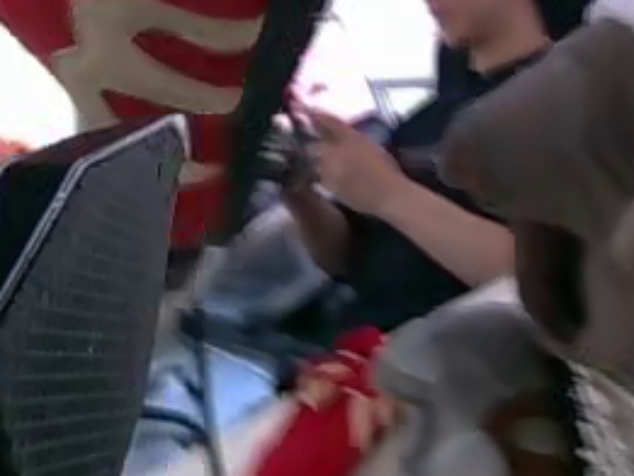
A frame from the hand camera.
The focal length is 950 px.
the person seen at (419,207) observed depth	105.5 centimeters
deeper object, the surface at (382,421) vs the surface at (278,71)	the surface at (382,421)
larger camera distance the surface at (93,74) or the surface at (455,25)	the surface at (455,25)
